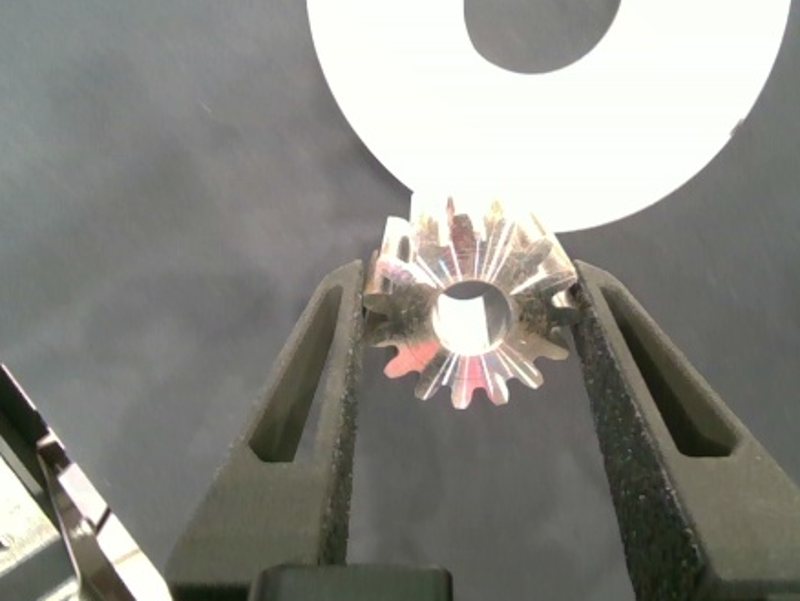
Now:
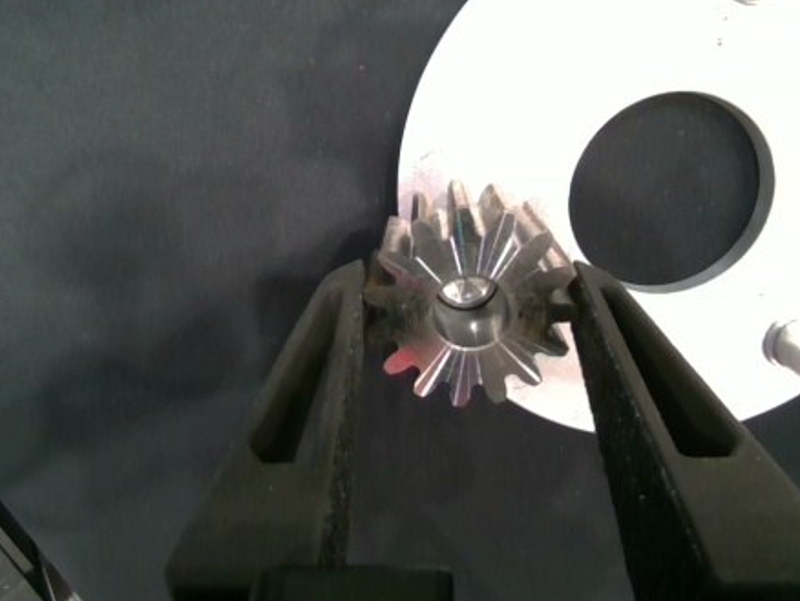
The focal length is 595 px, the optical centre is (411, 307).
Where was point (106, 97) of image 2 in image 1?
out of view
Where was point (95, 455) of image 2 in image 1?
[81, 304]
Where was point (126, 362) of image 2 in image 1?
[103, 207]
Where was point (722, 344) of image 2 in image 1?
[614, 118]
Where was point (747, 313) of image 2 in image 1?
[631, 85]
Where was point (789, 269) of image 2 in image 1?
[660, 39]
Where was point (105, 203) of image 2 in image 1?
[78, 59]
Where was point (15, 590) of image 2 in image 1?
[25, 512]
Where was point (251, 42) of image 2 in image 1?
out of view
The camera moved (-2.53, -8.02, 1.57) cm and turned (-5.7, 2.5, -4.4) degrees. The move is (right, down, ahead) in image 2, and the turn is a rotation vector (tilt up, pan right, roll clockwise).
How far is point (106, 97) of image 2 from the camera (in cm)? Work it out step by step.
Same point in image 1: out of view, so can't triangulate
Depth by eye ≈ 15.5 cm
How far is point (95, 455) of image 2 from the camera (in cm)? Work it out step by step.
Same point in image 1: (81, 304)
Lens distortion: small
With the camera's turn undone = (81, 304) rotated by (5.7, -2.5, 4.4) degrees = (47, 217)
Disparity in y = 217 − 455 = -238 px
Pixels from centre = 217 − 307 = -90 px
Depth = (focal length × move down − pixels from centre × move ahead) ÷ disparity = (595 × (-8.02) − (-90) × 1.57) ÷ (-238) = (-4771.9 − (-141.3)) ÷ (-238) = -4630.6 ÷ (-238) = 19.5 cm
